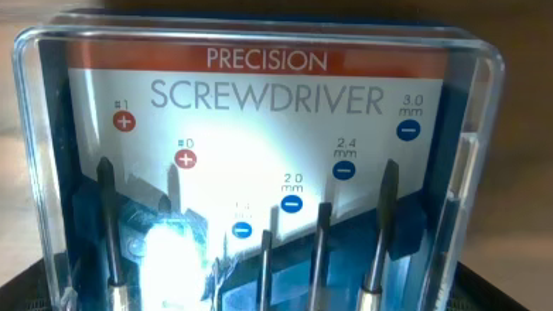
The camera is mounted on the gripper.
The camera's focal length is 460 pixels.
(1) Along the viewing direction, how far away is the spot at <191, 119>? Tell me briefly.
Solution: Estimated at 6.7 centimeters.
(2) In this photo, does the spot at <30, 308> lie less than 20 centimeters from the point the shot was taken from?
Solution: yes
(3) Depth estimate for the spot at <200, 50>, please. Tell me briefly.
Solution: Maybe 6.3 centimeters.
(4) Roughly how far is the spot at <200, 50> from the spot at <255, 218> in the actual scene? Tell me briefly.
Solution: Around 2.8 centimeters.
(5) What distance is the spot at <161, 228> from the camera at? Tell me briefly.
Solution: Approximately 7.3 centimeters.
(6) Estimate how far from the lens the spot at <255, 218> is. Answer in a sentence.
Solution: The depth is 7.4 centimeters.
(7) Estimate the distance from the camera to the spot at <167, 243>. Tell me briefly.
Solution: Roughly 7.4 centimeters.
